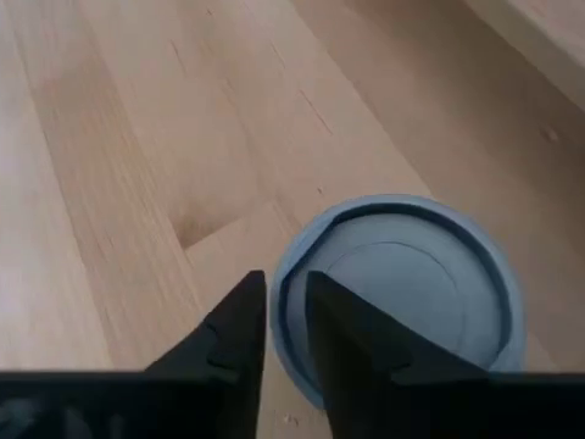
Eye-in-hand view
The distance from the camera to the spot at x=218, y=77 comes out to 160 millimetres.
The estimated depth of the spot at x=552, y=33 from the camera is 107 millimetres.
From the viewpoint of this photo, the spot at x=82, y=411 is 32 millimetres away.
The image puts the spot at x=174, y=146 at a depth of 154 millimetres.
